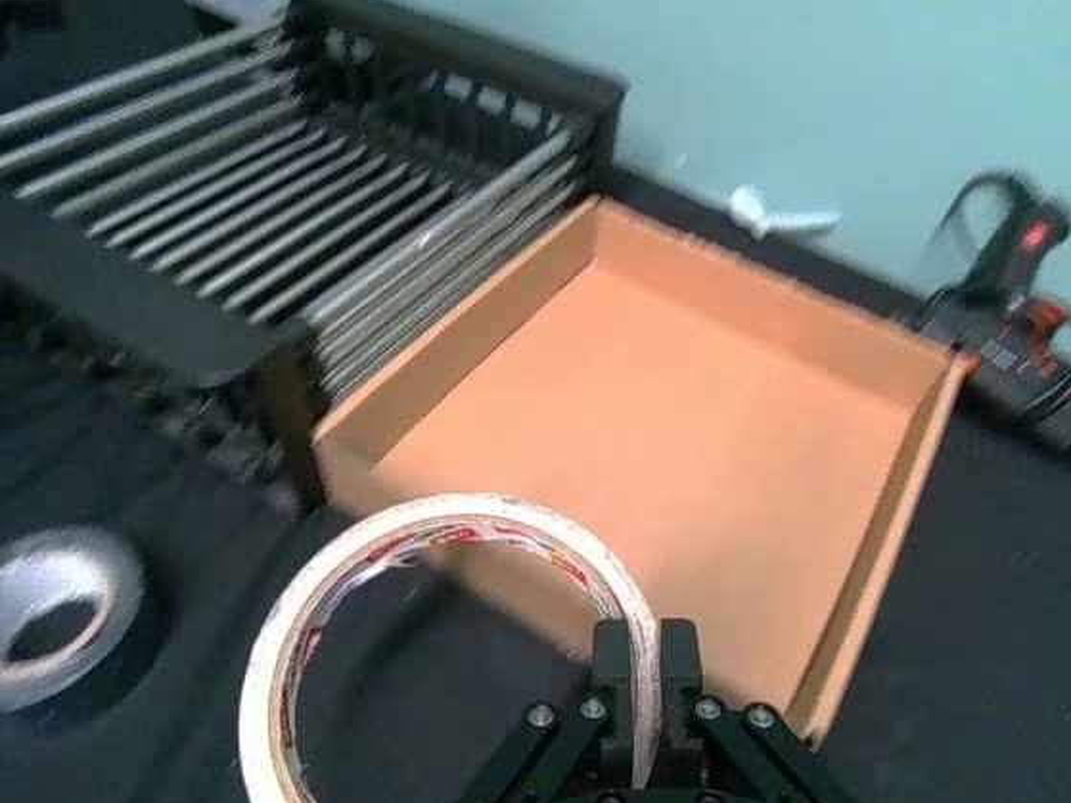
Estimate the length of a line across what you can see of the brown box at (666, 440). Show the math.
Actual span ≈ 20.1 cm
Opposite edges: (438, 326), (895, 555)
Span in pixels = sqrt((895 - 438)^2 + (555 - 326)^2) = 511 px
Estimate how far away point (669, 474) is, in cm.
32.8
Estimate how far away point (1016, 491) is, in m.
0.34
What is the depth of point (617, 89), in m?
0.38
